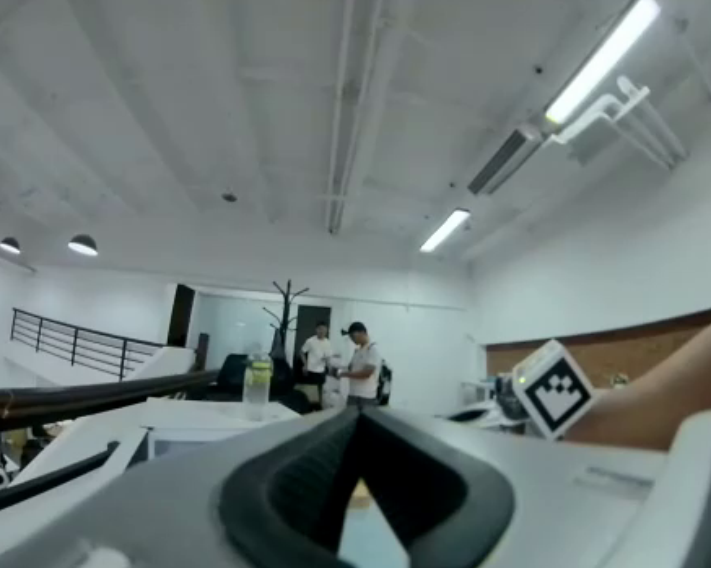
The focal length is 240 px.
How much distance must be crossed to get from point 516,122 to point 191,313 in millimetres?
6934

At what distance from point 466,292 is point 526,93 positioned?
3816 millimetres

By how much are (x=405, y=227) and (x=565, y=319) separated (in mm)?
3034

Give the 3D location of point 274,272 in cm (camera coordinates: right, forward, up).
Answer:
(-151.0, 441.8, 21.7)

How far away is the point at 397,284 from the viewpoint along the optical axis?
186.33 inches

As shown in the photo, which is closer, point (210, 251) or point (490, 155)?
point (490, 155)

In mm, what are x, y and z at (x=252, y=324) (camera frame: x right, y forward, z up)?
(-2421, 5478, -964)

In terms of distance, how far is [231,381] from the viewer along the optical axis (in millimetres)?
979

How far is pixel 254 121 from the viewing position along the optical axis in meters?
2.51

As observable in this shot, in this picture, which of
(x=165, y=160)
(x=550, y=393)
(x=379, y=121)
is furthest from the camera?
(x=165, y=160)

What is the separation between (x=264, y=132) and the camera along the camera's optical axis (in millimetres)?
2693

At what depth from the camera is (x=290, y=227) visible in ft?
15.32

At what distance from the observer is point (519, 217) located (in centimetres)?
335.2

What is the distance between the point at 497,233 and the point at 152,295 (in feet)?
21.90

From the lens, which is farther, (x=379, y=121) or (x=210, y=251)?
(x=210, y=251)

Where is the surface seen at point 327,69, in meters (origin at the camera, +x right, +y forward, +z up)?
(-0.240, 1.911, 2.059)

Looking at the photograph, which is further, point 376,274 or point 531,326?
point 376,274

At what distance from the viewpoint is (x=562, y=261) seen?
2863 mm

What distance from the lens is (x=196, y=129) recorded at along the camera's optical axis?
8.231 ft

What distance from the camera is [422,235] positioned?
4.55 m

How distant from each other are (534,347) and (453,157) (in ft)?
9.87

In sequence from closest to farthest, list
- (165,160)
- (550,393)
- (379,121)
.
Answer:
1. (550,393)
2. (379,121)
3. (165,160)

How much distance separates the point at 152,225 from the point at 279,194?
2998 millimetres
